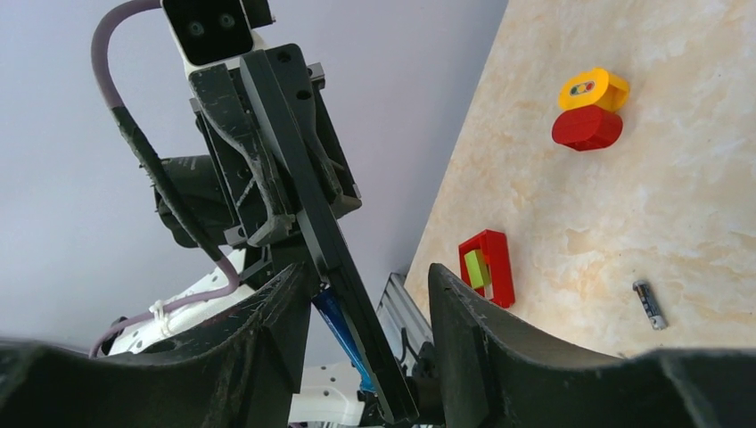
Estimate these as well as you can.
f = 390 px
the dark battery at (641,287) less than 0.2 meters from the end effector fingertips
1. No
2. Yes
1
